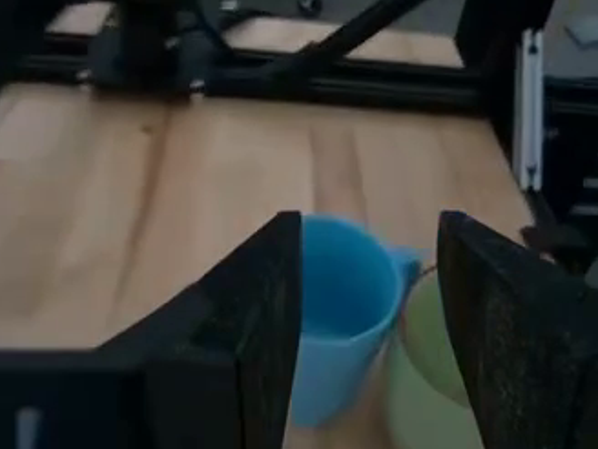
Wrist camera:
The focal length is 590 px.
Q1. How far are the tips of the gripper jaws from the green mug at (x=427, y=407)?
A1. 20.5 cm.

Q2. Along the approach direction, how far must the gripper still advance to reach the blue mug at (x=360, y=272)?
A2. 21.0 cm.

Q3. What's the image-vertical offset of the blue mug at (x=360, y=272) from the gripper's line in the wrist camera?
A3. 14.0 cm down.

